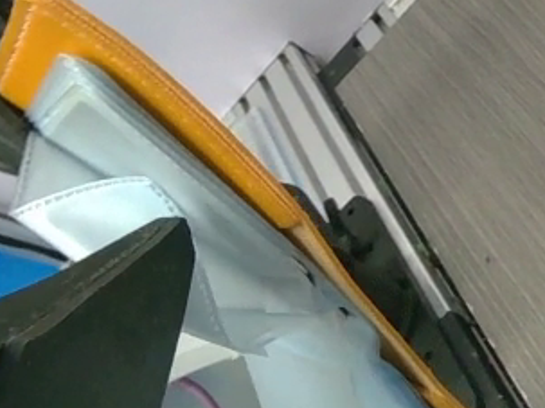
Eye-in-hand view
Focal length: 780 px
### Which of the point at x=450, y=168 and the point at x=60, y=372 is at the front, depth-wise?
The point at x=60, y=372.

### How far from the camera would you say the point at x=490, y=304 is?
48.5 cm.

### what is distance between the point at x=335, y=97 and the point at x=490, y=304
27.5 cm.

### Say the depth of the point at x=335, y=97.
69.3 cm.

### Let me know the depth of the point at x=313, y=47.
76.1 cm.

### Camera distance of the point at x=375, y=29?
68.5 cm.

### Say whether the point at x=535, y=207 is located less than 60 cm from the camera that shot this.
Yes.

